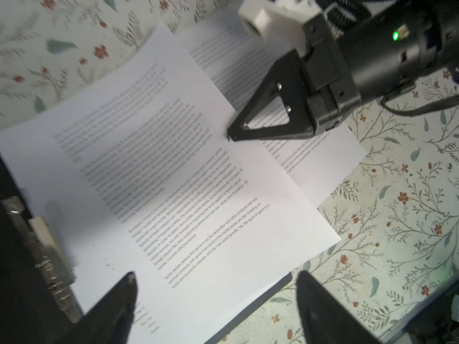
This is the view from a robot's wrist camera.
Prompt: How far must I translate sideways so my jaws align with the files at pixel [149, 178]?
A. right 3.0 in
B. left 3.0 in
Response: B. left 3.0 in

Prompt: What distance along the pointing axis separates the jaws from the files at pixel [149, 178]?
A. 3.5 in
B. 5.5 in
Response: B. 5.5 in

